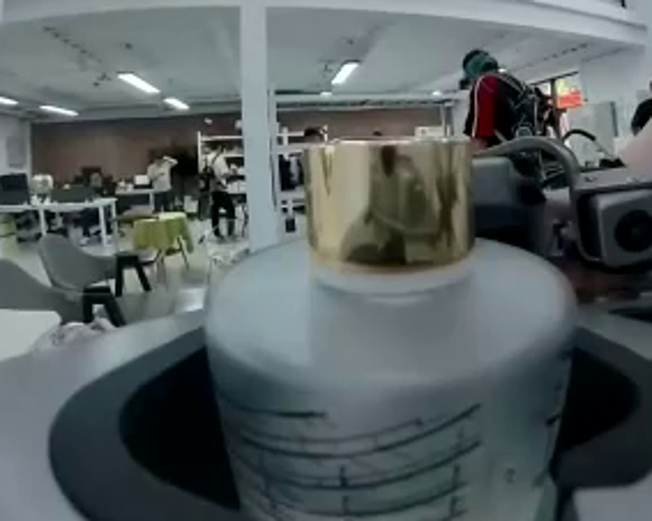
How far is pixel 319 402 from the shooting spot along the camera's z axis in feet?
0.215

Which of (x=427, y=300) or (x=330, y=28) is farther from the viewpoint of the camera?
(x=330, y=28)

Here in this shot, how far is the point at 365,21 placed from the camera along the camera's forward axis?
114.04 inches

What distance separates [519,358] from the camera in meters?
0.064

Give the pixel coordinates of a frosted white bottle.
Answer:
[392,436]

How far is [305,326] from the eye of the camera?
0.238 feet

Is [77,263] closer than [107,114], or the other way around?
[77,263]

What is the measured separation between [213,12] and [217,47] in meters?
0.921

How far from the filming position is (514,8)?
2732 mm

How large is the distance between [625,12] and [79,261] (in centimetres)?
616.3

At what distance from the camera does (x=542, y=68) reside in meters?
4.203

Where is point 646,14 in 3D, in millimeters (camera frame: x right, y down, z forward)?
(4327, -2968, 2635)

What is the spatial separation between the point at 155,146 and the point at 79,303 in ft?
20.167

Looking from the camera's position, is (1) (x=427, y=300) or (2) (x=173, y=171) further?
(2) (x=173, y=171)

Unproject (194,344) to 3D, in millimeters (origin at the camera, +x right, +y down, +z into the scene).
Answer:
(-30, 20, 84)

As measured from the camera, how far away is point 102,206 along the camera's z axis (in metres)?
5.334

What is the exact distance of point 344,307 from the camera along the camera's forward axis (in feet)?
0.237

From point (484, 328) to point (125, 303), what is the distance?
6.073 feet
